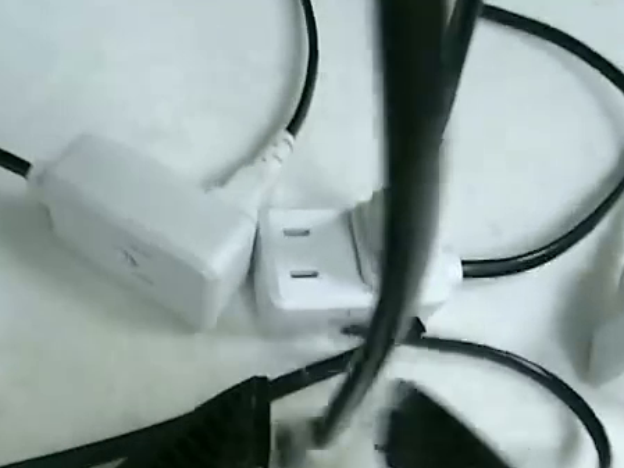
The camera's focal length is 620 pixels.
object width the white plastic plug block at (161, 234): 3.1 centimetres.
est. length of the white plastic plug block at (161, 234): 5.3 centimetres.
